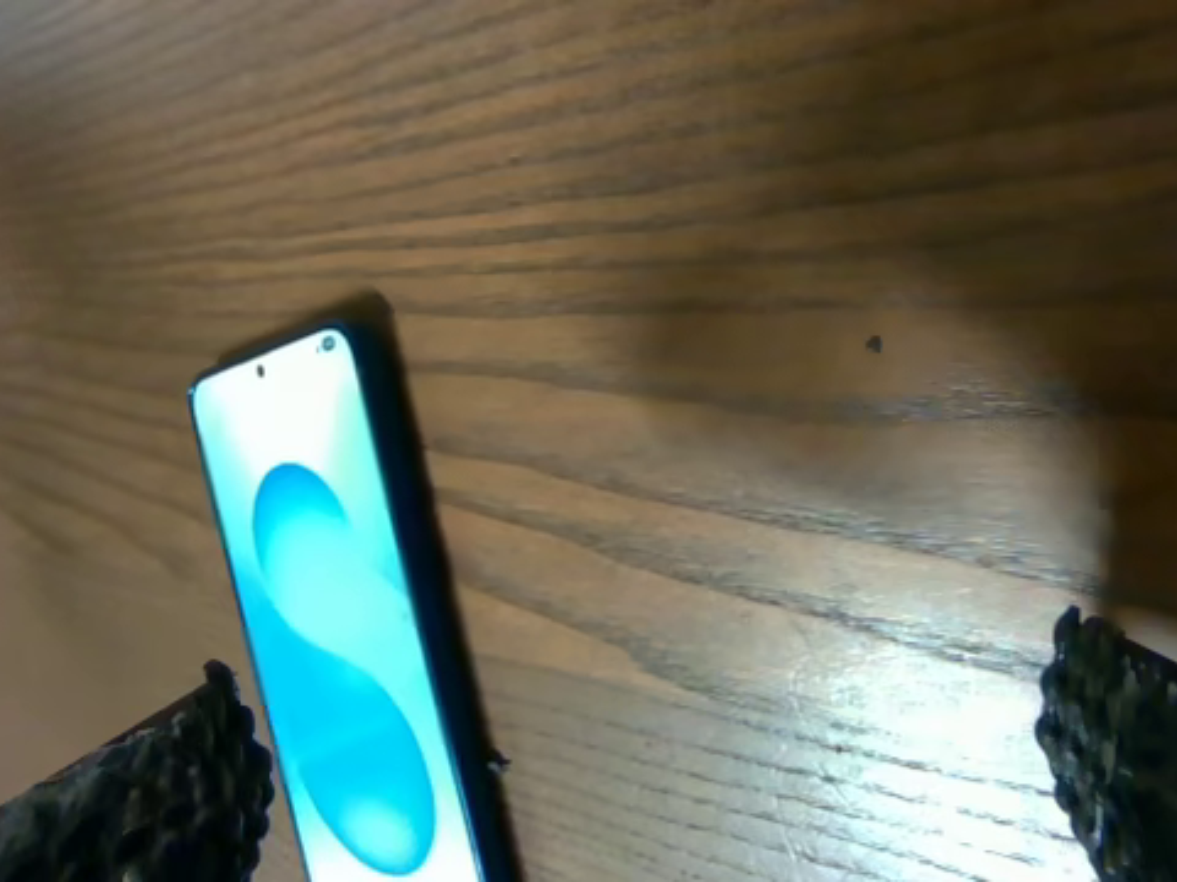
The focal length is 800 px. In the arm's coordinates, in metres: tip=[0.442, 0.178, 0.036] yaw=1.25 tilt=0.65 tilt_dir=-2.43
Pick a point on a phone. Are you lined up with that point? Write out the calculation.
Phone: at (327, 662)
Going straight down, the gripper lands at: (771, 624)
Gap right in the image: about -0.108 m
Gap up in the image: about -0.028 m
Image right, in the arm's axes = (cos(yaw), sin(yaw)) = (cos(1.25), sin(1.25)) = (0.315, 0.949)
Image up, in the arm's axes = (-sin(yaw), cos(yaw)) = (-0.949, 0.315)
Move = gap right * image right + gap up * image up = -0.108 * (0.315, 0.949) + (-0.028) * (-0.949, 0.315) = (-0.007, -0.111) m
New position = tip + move = (0.442, 0.178) + (-0.007, -0.111) = (0.435, 0.067) m
Distance to move = sqrt((-0.007)^2 + (-0.111)^2) = 0.111 m
Lined up (within 0.02 m)? 0.111 >= 0.02, so no
